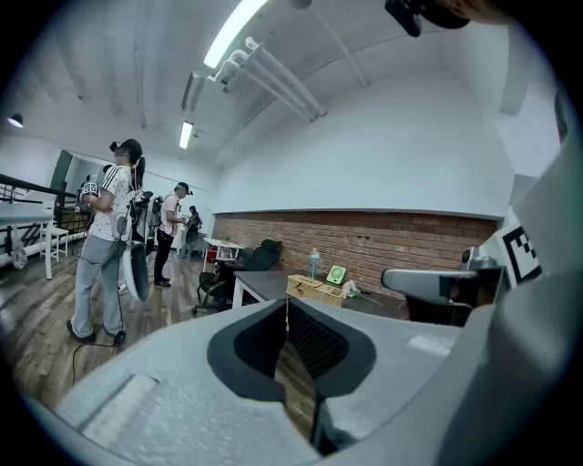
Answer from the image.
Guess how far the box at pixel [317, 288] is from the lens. 0.71 meters
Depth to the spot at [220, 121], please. 2.32 meters
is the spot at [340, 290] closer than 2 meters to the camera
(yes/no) yes
